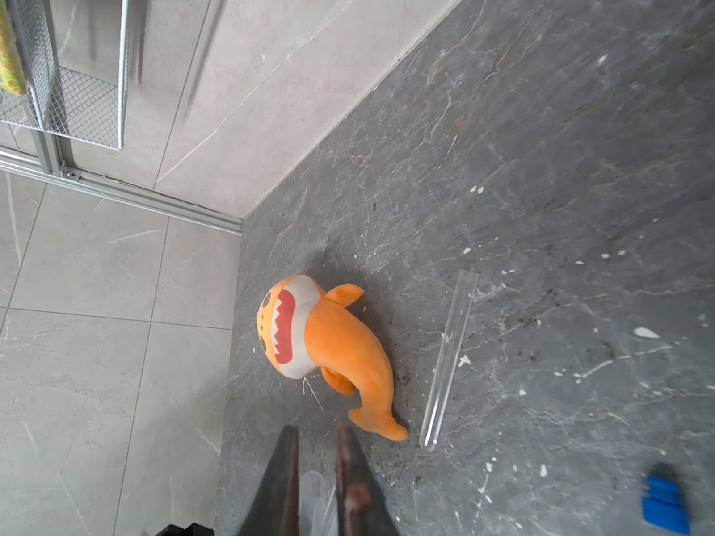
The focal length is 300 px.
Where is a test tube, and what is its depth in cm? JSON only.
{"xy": [468, 278], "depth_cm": 25.8}
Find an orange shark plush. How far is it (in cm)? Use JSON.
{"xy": [309, 332], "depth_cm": 32.9}
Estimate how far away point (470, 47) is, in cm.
30.0
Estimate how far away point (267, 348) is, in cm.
38.3
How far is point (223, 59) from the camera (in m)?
0.43
